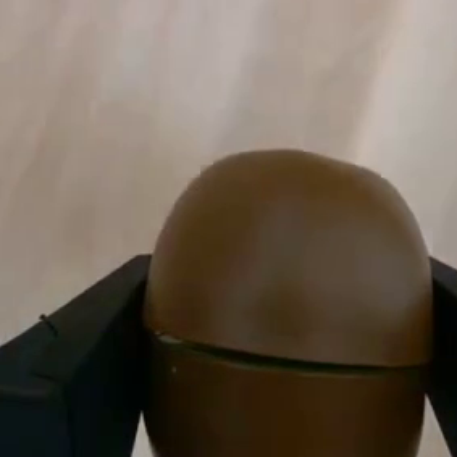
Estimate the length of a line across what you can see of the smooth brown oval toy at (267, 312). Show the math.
Real span ≈ 4.6 cm
Edges: (144, 312), (430, 312)
Span in the image = 430 − 144 = 286 px
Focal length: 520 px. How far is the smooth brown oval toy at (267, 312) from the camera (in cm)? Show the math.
Depth = focal length × real span ÷ span in the image = 520 × 4.6 ÷ 286 = 8.4 cm
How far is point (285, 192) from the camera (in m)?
0.083
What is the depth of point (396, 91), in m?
0.187
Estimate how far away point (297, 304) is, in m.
0.076
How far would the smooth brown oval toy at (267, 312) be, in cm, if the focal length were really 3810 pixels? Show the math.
Depth = focal length × real span ÷ span in the image = 3810 × 4.6 ÷ 286 = 61.3 cm
